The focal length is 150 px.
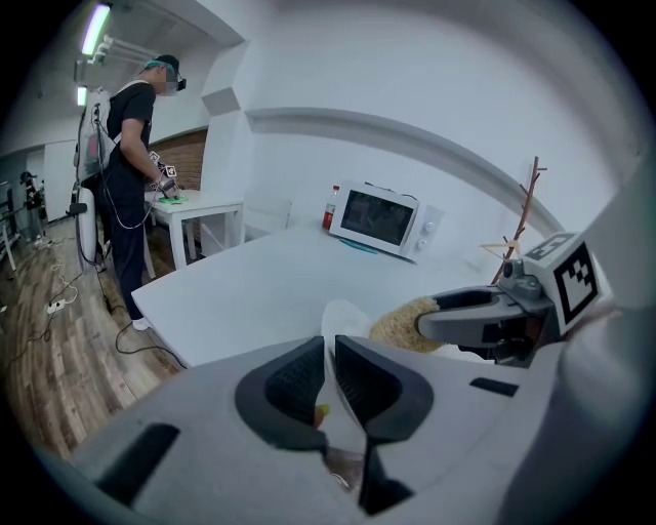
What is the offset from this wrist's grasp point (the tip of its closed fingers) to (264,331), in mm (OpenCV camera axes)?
(-93, 41, 77)

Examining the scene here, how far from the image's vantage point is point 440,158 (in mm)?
795

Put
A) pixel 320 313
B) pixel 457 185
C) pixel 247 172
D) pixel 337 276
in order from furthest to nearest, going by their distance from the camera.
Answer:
pixel 247 172, pixel 457 185, pixel 337 276, pixel 320 313

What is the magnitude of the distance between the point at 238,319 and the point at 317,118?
52.18 inches

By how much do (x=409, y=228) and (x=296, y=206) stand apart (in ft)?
2.855

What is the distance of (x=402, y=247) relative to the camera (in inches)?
24.04

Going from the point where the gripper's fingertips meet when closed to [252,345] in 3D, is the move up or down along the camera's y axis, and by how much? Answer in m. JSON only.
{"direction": "down", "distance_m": 0.049}

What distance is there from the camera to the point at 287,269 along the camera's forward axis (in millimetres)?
344

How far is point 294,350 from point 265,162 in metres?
1.419

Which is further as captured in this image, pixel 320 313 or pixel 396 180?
pixel 396 180

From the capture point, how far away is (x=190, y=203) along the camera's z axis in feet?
2.328

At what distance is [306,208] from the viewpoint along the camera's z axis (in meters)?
1.145

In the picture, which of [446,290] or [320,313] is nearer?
[320,313]

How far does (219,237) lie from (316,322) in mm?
1473

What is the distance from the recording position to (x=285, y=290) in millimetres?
277

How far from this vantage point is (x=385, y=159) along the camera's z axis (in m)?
0.896

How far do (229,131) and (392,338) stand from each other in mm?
1597

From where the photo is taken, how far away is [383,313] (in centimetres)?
28.3

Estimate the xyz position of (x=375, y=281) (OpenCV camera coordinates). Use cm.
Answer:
(12.4, 5.3, 39.6)

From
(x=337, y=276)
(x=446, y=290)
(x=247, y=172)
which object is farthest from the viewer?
(x=247, y=172)

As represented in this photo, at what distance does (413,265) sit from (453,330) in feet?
1.887

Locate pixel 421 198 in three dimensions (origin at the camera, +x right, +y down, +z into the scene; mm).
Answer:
(635, -431, 922)

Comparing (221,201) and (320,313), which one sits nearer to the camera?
(320,313)

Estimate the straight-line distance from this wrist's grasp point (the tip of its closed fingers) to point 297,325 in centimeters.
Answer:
12.1

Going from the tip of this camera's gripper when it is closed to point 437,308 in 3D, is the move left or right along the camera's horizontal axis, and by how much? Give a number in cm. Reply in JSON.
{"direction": "right", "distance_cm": 10.8}

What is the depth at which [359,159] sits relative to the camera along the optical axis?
0.938 m

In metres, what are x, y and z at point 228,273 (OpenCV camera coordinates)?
(-0.198, 0.023, 0.273)
